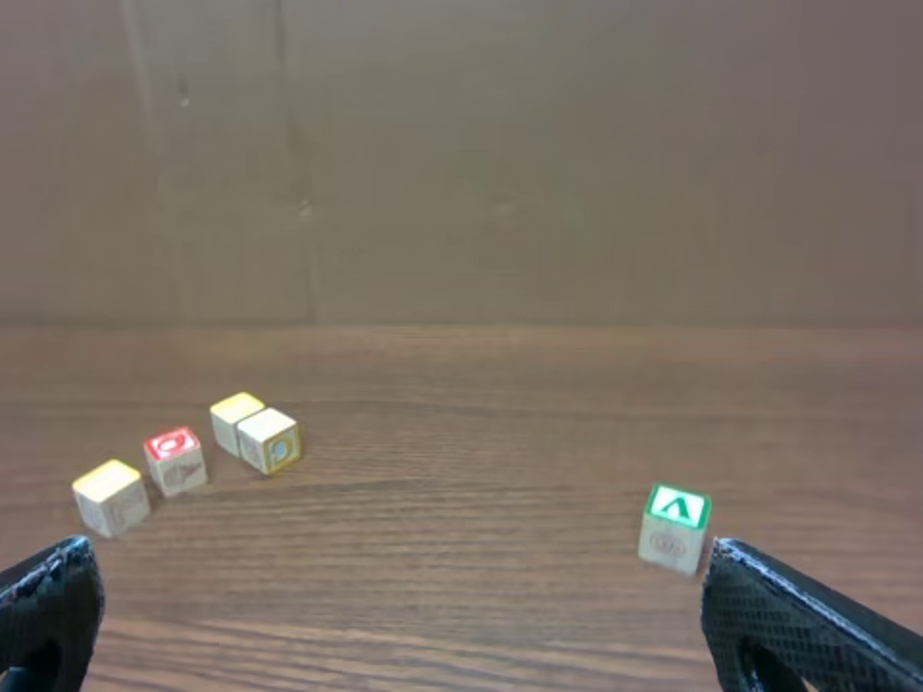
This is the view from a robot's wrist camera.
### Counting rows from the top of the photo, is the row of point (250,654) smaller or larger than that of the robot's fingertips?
larger

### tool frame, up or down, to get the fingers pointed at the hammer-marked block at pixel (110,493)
down

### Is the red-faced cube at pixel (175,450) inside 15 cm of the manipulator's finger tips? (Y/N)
N

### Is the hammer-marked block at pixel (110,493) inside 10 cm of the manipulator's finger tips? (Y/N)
N

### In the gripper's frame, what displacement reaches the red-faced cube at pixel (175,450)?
14.6 cm left, 15.9 cm down, 26.4 cm forward

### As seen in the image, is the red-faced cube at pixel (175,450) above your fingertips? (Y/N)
Y

